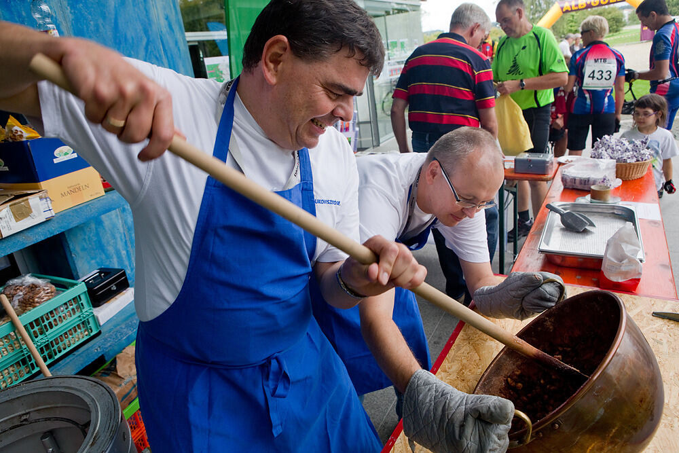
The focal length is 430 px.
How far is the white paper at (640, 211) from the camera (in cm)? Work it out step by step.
Edges: (619, 204), (659, 207)
True size ~ 24.1 cm
Size in pixels = sqrt((659 - 619)**2 + (207 - 204)**2) = 40 px
Distance from the camera = focal length * true size / size in pixels = 430 * 24.1 / 40 = 259.1 cm
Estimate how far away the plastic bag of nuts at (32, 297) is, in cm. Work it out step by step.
Edges: (10, 306), (52, 284)
True size ~ 22.5 cm
Size in pixels = sqrt((52 - 10)**2 + (306 - 284)**2) = 47 px
Distance from the camera = focal length * true size / size in pixels = 430 * 22.5 / 47 = 205.9 cm
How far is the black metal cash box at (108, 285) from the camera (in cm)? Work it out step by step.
Edges: (87, 293), (126, 273)
True size ~ 23.6 cm
Size in pixels = sqrt((126 - 87)**2 + (293 - 273)**2) = 44 px
Distance from the camera = focal length * true size / size in pixels = 430 * 23.6 / 44 = 230.6 cm
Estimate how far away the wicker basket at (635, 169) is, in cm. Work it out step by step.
Edges: (615, 167), (651, 164)
True size ~ 26.3 cm
Size in pixels = sqrt((651 - 615)**2 + (167 - 164)**2) = 36 px
Distance from the camera = focal length * true size / size in pixels = 430 * 26.3 / 36 = 314.1 cm
